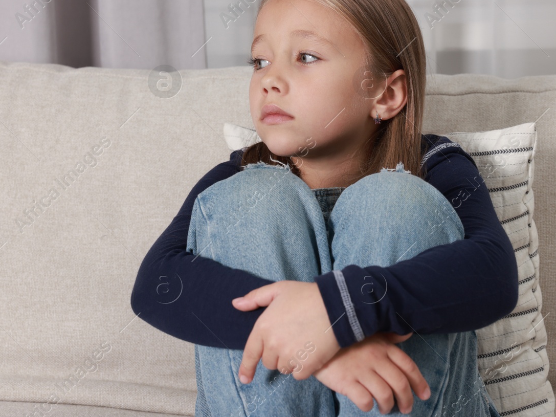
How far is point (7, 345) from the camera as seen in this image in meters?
1.02

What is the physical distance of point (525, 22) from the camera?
1.44 meters

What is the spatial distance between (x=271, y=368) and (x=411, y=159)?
43 centimetres

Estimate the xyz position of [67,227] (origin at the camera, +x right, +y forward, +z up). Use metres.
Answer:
(-0.36, 1.03, -0.03)

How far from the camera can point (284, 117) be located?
0.86m

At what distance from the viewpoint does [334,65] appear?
86cm

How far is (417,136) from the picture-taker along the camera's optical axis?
0.94 meters

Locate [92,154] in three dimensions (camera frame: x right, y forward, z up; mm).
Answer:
(-321, 1051, 93)

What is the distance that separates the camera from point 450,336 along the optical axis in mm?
668

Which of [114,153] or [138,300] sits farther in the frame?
[114,153]

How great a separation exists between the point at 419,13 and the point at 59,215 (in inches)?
37.8

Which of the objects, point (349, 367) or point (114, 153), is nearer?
point (349, 367)

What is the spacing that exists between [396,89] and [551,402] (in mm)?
517

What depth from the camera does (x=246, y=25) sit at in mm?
1501

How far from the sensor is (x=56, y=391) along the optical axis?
101cm

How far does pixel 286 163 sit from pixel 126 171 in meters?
0.28

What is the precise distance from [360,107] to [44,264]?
0.58 m

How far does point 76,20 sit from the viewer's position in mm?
1516

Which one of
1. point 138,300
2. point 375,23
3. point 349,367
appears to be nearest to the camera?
point 349,367

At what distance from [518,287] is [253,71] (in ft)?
1.70

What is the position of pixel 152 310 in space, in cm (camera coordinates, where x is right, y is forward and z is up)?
(-15, 74, -12)

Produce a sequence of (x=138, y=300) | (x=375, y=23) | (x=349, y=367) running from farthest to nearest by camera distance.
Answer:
(x=375, y=23)
(x=138, y=300)
(x=349, y=367)

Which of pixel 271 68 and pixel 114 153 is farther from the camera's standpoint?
pixel 114 153
